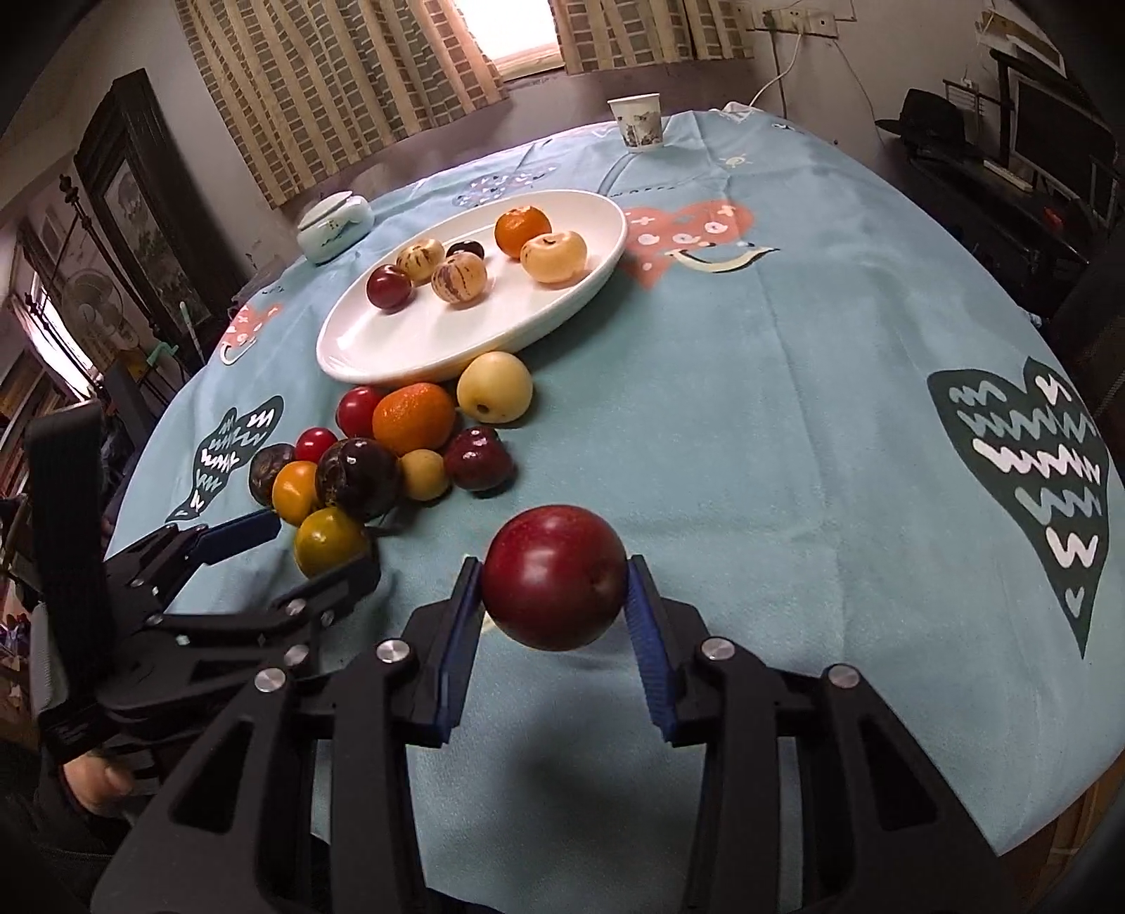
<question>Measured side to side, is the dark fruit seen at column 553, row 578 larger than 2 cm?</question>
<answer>yes</answer>
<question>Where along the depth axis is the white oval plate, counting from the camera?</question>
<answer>29.4 cm</answer>
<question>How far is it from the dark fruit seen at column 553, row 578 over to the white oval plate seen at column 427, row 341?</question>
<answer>24.3 cm</answer>
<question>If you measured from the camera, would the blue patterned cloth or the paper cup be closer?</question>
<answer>the blue patterned cloth</answer>
